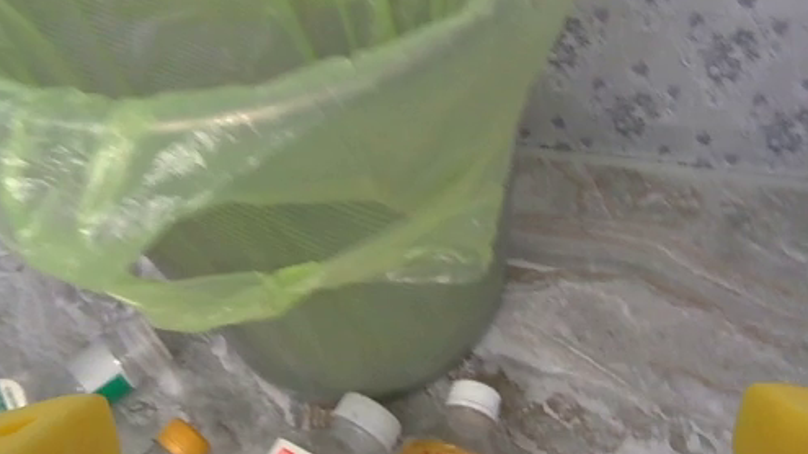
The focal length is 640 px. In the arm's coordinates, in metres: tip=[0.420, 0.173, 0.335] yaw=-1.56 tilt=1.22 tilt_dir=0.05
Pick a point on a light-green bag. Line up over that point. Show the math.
Light-green bag: pixel (270, 137)
Going straight down, the gripper lands: below the picture
Offset right in the picture ≈ -0.045 m
Offset up in the picture ≈ 0.093 m
Picture right, in the arm's axes = (cos(yaw), sin(yaw)) = (cos(-1.56), sin(-1.56)) = (0.011, -1.000)
Picture up, in the arm's axes = (-sin(yaw), cos(yaw)) = (1.000, 0.011)
Move = offset right · picture right + offset up · picture up = -0.045 · (0.011, -1.000) + 0.093 · (1.000, 0.011) = (0.093, 0.046) m
Target = tip + move = (0.420, 0.173) + (0.093, 0.046) = (0.513, 0.219) m
Length of the move = √(0.093² + 0.046²) = 0.104 m
Lined up to begin with (within 0.02 m)? 0.104 ≥ 0.02, so no
